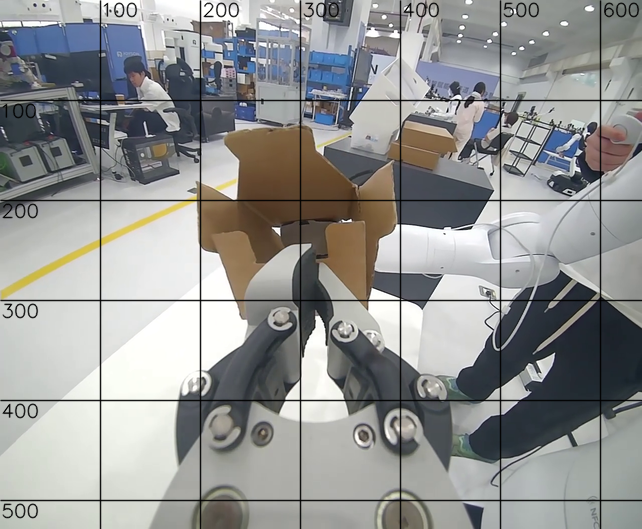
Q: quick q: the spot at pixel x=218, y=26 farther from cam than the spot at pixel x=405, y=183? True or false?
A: True
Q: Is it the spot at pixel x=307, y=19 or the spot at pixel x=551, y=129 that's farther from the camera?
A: The spot at pixel x=307, y=19
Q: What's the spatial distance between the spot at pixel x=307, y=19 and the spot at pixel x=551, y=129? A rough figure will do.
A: ~6.5 meters
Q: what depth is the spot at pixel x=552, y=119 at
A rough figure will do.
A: ~5.0 meters
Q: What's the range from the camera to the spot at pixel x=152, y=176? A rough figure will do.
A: ~2.6 meters
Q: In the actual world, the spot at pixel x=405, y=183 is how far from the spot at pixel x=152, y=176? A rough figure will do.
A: ~2.7 meters
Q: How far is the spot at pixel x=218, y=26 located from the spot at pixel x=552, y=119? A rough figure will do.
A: ~8.5 meters
